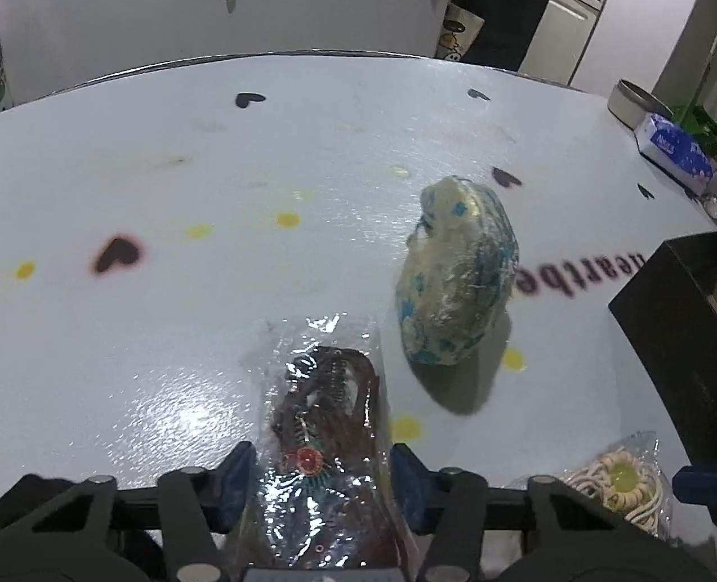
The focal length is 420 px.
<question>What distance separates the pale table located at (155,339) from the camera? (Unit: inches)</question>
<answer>Roughly 7.3 inches</answer>
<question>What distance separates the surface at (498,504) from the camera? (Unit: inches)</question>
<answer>Roughly 3.4 inches</answer>
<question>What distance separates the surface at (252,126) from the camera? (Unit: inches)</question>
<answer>Roughly 12.3 inches</answer>
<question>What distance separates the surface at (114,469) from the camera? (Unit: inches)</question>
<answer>Roughly 5.6 inches</answer>
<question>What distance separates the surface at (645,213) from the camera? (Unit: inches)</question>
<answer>Roughly 14.9 inches</answer>
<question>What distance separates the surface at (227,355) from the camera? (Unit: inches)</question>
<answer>Roughly 7.4 inches</answer>
